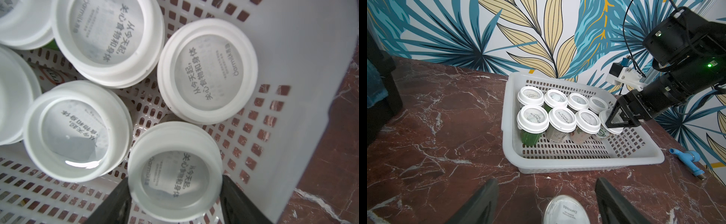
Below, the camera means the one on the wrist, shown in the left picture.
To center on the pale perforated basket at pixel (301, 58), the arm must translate right.
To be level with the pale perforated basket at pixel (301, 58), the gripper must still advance 21 millimeters.
